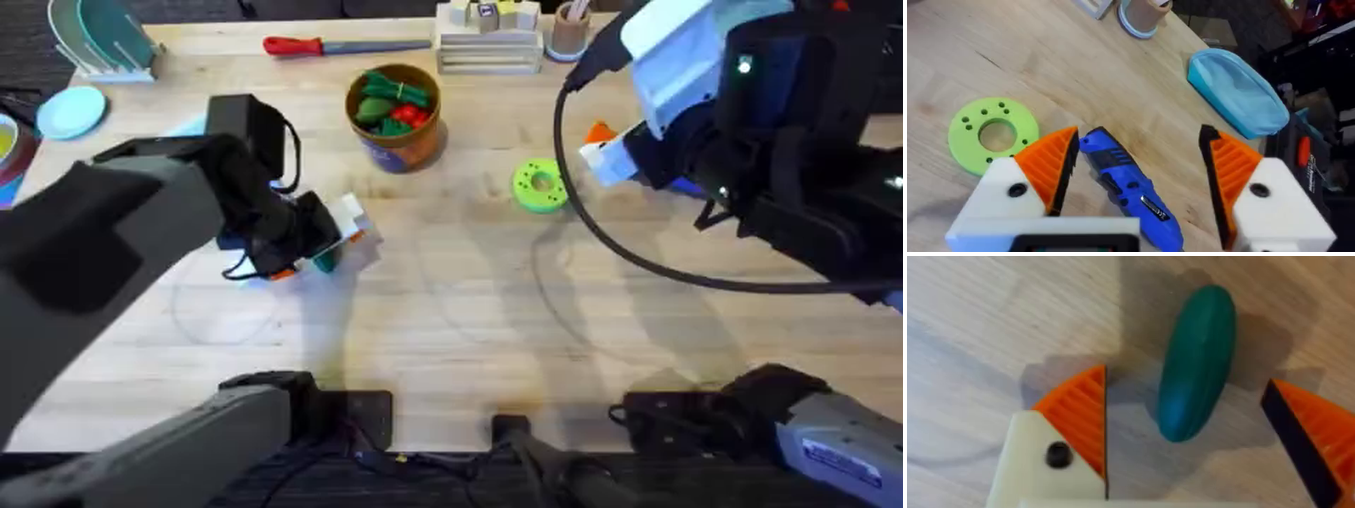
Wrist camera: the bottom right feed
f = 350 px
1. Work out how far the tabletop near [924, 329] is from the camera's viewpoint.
~17.1 centimetres
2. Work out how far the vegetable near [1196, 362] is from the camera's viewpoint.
~17.0 centimetres
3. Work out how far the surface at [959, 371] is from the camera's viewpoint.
~18.4 centimetres
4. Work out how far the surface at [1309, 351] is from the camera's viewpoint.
~21.0 centimetres
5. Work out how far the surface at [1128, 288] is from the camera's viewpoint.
~17.8 centimetres
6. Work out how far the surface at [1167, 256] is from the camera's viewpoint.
~17.4 centimetres
